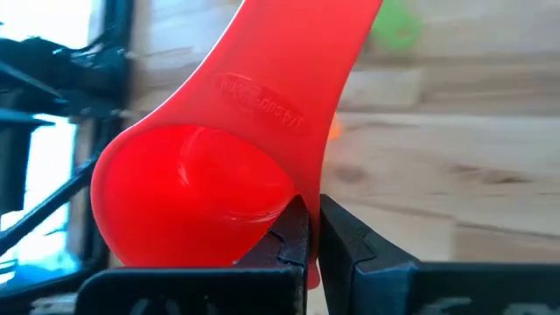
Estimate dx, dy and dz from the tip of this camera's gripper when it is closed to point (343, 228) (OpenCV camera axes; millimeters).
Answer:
(5, 0, -33)

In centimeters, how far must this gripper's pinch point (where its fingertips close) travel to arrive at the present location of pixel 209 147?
5.2

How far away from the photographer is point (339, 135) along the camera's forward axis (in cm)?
30.9

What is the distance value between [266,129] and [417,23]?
0.824 feet

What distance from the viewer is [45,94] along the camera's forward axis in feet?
1.430

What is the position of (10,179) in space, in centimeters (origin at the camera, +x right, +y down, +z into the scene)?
(-68.6, 5.4, 69.8)

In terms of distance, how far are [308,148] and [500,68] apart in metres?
0.244

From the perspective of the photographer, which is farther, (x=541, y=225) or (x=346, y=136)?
(x=346, y=136)

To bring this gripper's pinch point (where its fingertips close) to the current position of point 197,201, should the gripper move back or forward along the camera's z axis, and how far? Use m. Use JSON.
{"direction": "forward", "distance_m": 0.021}

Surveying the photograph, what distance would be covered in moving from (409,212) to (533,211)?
0.092m

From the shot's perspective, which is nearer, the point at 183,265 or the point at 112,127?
the point at 183,265

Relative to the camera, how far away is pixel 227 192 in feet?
0.428

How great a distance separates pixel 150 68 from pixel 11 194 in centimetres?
55.5

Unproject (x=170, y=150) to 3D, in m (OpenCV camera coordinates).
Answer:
(-0.049, -0.003, 0.120)

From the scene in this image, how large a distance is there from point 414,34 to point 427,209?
0.543 ft

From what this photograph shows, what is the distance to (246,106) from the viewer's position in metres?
0.080

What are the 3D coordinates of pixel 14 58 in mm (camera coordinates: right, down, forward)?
(-376, -138, 389)

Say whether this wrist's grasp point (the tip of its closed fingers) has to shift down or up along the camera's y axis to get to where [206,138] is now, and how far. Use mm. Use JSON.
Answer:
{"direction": "up", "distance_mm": 27}

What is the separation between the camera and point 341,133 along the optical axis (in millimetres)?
307

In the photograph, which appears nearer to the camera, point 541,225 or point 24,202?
point 541,225

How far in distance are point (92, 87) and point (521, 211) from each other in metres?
0.605

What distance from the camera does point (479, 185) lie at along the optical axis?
0.243m

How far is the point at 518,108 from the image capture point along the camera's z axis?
0.757 feet

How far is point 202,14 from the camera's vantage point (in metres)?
0.428

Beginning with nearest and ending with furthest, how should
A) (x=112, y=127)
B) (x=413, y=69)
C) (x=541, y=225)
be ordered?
(x=541, y=225), (x=413, y=69), (x=112, y=127)

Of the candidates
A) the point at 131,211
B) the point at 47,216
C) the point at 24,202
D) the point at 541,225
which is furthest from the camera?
the point at 24,202

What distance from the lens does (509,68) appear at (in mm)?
235
